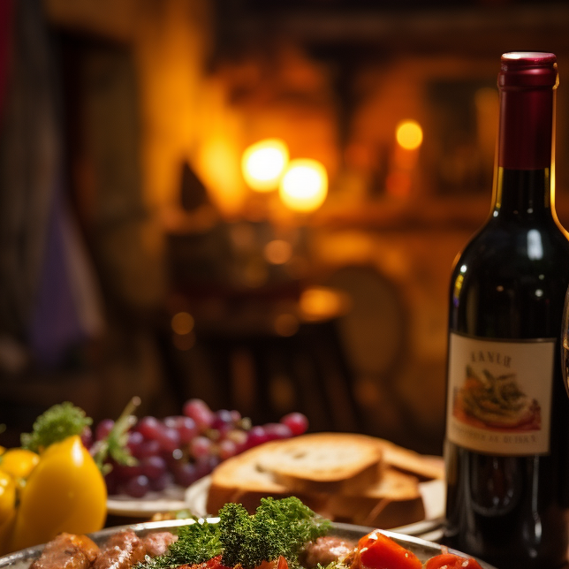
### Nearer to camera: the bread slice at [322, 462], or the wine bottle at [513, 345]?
the wine bottle

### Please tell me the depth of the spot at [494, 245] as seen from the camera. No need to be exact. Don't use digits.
eight hundred forty-one millimetres

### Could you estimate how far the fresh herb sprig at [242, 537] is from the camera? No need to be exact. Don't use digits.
seven hundred thirty-four millimetres

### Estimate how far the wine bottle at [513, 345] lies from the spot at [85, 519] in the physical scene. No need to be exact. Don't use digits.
two hundred seventy millimetres

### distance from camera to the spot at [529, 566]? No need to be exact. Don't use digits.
eight hundred eighty-three millimetres

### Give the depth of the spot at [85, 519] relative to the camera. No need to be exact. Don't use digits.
eight hundred sixty-eight millimetres

